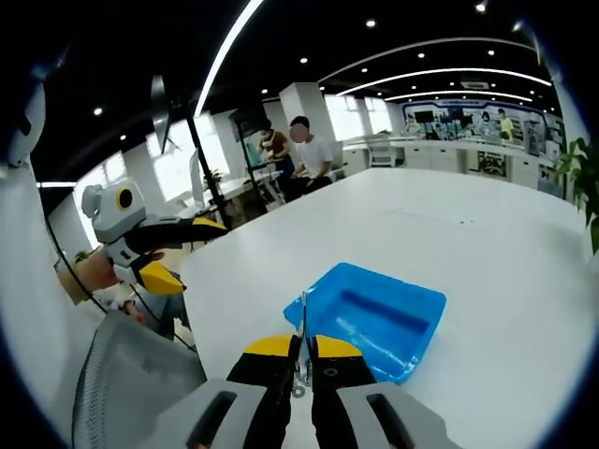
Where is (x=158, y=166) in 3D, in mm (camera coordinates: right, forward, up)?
(-3047, 3187, 1539)

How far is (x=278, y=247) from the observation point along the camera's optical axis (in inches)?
20.30

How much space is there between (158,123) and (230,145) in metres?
3.801

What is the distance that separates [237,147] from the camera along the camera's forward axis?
403.6 centimetres

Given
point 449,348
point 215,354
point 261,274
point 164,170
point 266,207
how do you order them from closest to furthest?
point 449,348, point 215,354, point 261,274, point 266,207, point 164,170

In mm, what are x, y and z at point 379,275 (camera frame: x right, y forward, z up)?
(103, 245, -48)

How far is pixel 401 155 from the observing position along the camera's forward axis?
8.204 ft

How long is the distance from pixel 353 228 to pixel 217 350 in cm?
41.0

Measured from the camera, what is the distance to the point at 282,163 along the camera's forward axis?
232.5 centimetres

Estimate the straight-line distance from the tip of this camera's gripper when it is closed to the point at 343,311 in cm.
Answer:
16.4

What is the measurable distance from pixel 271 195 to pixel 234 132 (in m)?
0.917

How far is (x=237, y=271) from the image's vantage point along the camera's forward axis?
0.457m

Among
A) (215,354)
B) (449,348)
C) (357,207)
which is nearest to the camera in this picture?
(449,348)

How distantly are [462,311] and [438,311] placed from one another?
0.265 ft

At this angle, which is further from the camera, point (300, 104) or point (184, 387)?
point (300, 104)

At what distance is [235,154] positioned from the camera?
4052 millimetres

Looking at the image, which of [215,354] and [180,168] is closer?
[215,354]

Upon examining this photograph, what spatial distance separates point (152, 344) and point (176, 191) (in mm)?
4330

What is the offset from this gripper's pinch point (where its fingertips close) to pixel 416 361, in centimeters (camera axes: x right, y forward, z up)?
(9.9, 0.5, -4.8)

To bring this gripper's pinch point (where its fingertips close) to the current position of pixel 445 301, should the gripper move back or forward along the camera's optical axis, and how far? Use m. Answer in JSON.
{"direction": "forward", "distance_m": 0.047}

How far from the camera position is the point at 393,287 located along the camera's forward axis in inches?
9.15

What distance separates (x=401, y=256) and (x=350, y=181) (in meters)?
0.687

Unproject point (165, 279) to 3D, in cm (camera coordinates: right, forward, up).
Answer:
(-11.8, 13.9, -3.4)

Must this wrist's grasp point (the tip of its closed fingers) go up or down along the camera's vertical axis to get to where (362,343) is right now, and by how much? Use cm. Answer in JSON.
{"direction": "down", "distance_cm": 6.9}

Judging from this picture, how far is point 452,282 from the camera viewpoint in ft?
0.813

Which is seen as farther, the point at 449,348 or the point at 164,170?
the point at 164,170

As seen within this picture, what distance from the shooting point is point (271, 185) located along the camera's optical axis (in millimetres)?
2256
